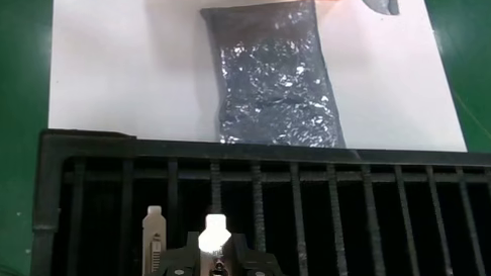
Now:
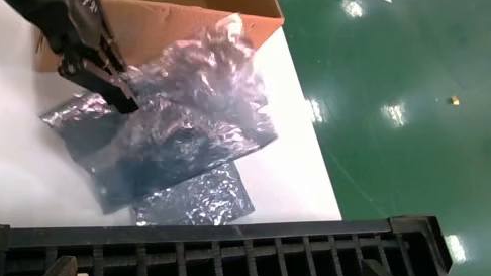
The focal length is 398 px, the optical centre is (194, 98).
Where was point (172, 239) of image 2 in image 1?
[287, 158]
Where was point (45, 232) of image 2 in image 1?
[168, 144]
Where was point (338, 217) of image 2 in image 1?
[465, 150]
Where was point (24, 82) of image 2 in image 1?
[136, 7]
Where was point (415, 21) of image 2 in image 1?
out of view
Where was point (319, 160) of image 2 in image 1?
[445, 89]
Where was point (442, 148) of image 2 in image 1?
out of view
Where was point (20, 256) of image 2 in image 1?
[146, 165]
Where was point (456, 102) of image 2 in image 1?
out of view
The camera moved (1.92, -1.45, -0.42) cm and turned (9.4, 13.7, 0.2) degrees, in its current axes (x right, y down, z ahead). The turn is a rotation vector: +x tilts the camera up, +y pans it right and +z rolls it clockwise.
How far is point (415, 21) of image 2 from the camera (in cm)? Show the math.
Same point in image 1: out of view, so can't triangulate
Estimated depth ≈ 275.1 cm
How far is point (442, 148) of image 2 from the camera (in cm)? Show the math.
Same point in image 1: out of view, so can't triangulate
Estimated depth ≈ 218.5 cm
